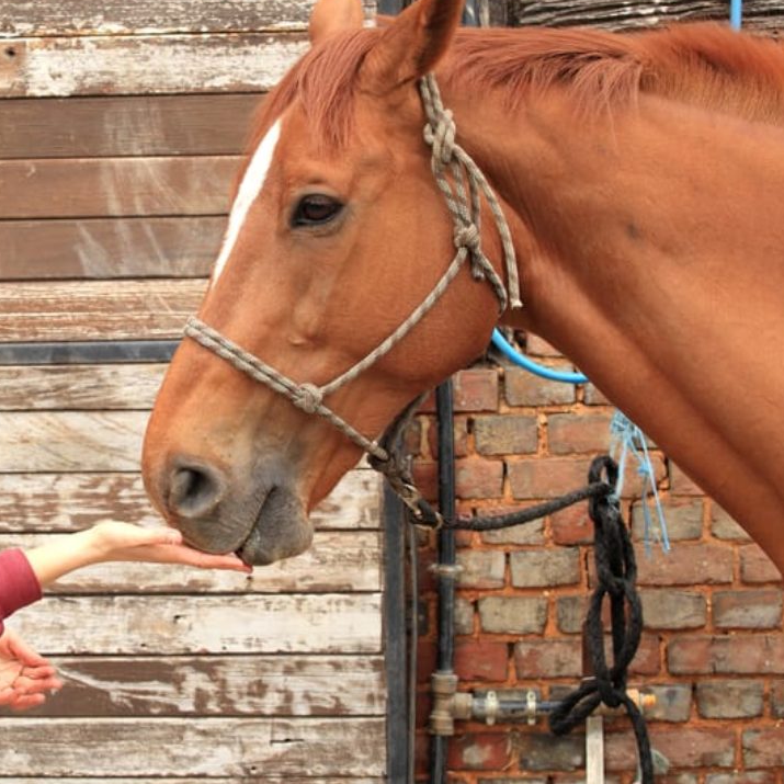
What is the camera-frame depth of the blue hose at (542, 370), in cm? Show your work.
Edges: (491, 337), (582, 385)
Physical size parallel to the image plane ≈ 22.7 cm
Size in pixels = sqrt((582 - 491)^2 + (385 - 337)^2) = 103 px
Focal length ≈ 1450 px
Depth = focal length * physical size / size in pixels = 1450 * 22.7 / 103 = 319.6 cm
